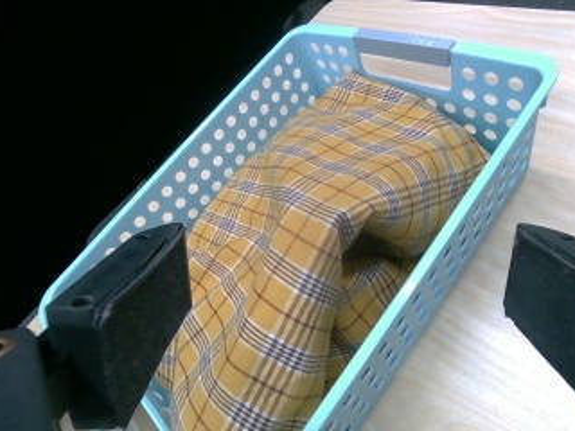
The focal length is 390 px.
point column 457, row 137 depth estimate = 237 mm
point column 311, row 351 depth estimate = 170 mm
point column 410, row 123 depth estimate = 246 mm
